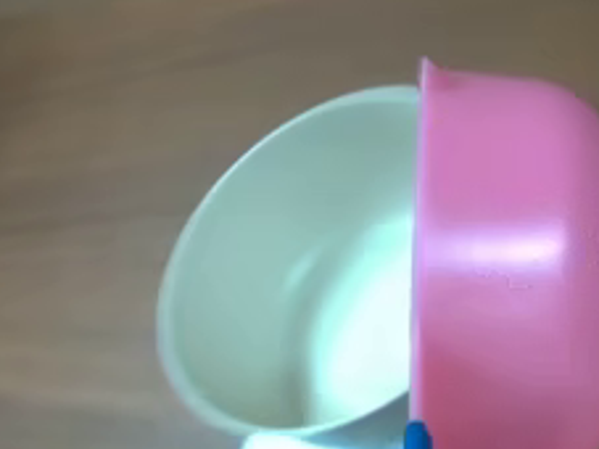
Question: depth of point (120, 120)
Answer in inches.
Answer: 27.8 inches

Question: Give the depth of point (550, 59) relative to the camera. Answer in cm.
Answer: 49.7 centimetres

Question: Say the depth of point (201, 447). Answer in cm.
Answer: 47.6 centimetres

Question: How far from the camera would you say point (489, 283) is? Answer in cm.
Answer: 10.9 centimetres

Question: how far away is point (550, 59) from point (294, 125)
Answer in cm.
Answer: 17.8 centimetres

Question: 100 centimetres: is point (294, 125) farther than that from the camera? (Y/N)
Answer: N

